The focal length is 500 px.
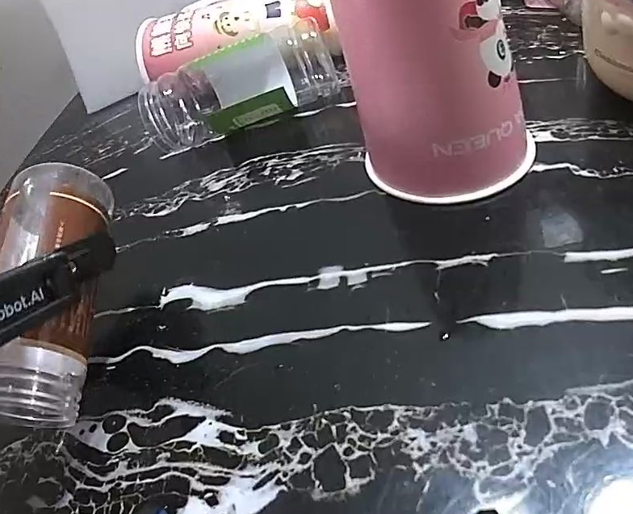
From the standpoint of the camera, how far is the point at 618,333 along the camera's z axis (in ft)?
0.504

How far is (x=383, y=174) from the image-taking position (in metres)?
0.244

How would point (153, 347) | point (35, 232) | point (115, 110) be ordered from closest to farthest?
point (35, 232)
point (153, 347)
point (115, 110)

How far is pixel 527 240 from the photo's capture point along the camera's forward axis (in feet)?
0.643

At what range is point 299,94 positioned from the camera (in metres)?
0.317

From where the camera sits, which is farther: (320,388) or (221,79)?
(221,79)

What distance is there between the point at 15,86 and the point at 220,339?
80.9cm

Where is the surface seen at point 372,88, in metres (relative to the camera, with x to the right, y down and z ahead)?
(0.024, -0.074, 0.206)

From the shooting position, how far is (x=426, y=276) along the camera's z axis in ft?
0.654

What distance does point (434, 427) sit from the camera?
153mm

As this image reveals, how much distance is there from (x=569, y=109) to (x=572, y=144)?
0.039 m

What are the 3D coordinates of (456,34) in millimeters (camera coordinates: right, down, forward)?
(52, -90, 175)

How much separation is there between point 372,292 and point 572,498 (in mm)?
112

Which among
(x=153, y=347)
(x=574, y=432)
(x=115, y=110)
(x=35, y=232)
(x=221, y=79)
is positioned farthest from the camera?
(x=115, y=110)

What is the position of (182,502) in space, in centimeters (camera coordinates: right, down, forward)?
(-5.1, 8.9, 16.3)

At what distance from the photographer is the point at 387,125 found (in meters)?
0.215

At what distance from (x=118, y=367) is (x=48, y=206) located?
85 mm

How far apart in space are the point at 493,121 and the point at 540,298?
80 mm

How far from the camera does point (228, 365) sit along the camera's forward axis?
201 millimetres

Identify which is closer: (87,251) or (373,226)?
(87,251)

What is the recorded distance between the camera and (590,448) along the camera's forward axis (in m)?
0.130

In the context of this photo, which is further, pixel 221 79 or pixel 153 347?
pixel 221 79

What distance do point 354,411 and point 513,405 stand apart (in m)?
0.056
